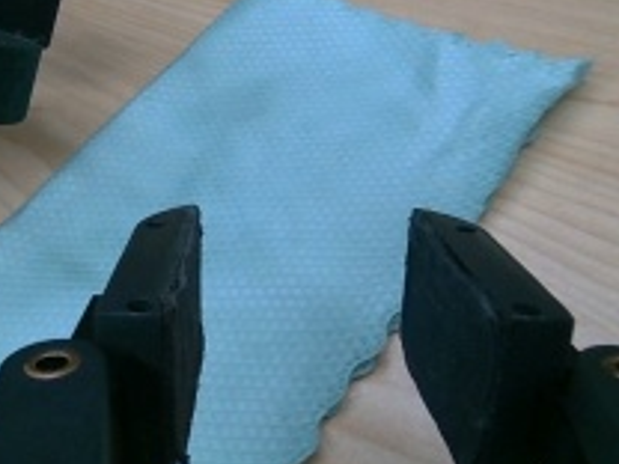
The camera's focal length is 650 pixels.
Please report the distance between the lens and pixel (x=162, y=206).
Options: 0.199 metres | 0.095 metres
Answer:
0.199 metres
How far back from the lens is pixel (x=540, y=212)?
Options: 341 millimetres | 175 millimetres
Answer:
175 millimetres
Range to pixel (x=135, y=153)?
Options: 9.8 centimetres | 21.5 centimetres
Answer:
21.5 centimetres
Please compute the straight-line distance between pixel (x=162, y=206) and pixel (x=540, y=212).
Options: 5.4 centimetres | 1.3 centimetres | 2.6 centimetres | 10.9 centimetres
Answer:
10.9 centimetres
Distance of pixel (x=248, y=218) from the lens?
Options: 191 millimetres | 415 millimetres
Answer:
191 millimetres
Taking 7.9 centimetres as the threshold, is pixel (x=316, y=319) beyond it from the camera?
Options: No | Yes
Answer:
Yes
